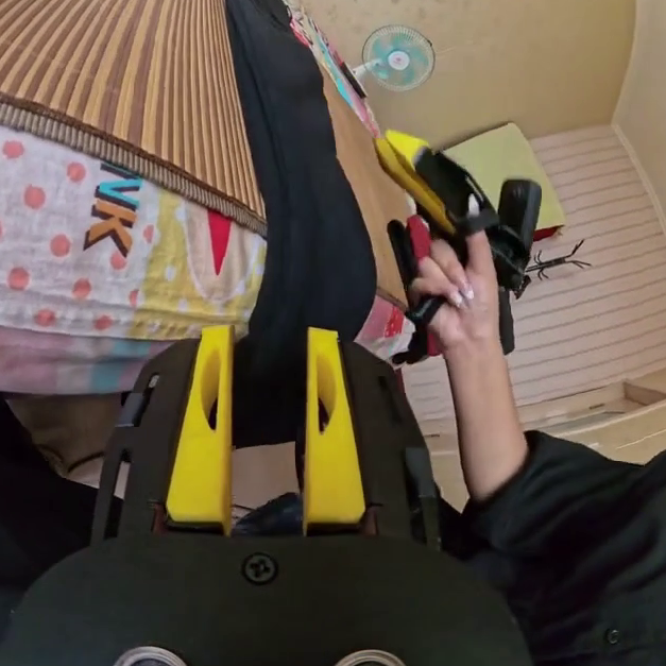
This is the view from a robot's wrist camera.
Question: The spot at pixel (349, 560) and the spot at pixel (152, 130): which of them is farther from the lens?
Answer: The spot at pixel (152, 130).

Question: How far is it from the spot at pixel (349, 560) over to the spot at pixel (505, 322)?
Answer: About 89.3 centimeters.

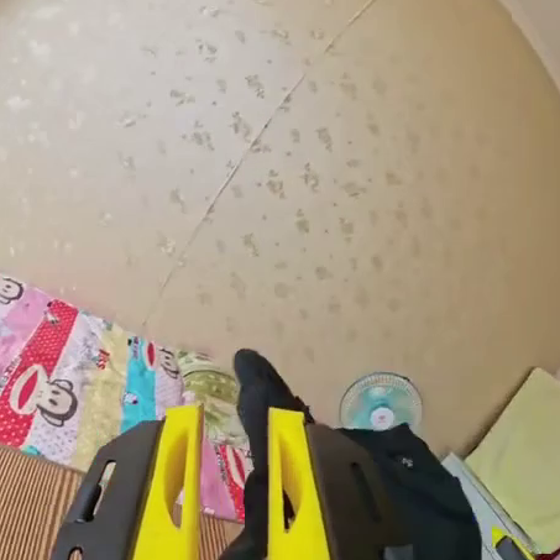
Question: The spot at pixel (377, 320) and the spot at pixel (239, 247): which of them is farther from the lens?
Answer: The spot at pixel (377, 320).

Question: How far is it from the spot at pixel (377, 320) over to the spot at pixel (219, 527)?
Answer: About 112.2 centimeters.

